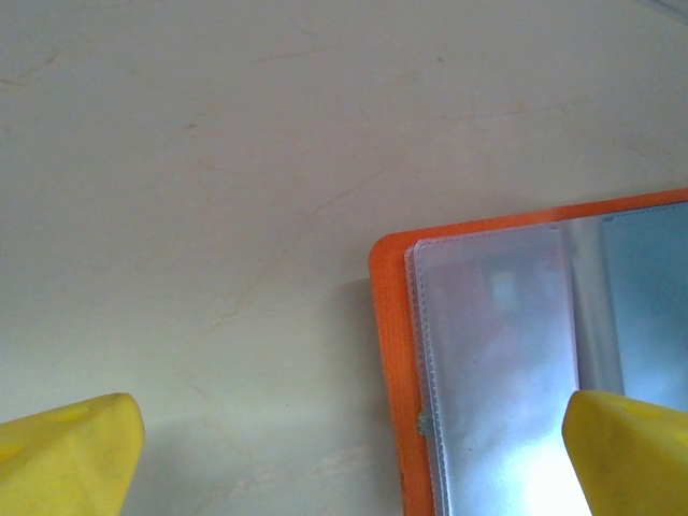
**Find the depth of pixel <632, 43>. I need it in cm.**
approx. 14.7 cm

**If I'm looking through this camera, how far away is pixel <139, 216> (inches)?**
approx. 4.9 in

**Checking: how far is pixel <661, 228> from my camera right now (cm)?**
approx. 14.1 cm

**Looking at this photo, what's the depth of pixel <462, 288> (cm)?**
approx. 11.3 cm

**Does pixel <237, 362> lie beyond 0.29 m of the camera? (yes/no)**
no

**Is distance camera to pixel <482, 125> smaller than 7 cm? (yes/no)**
no

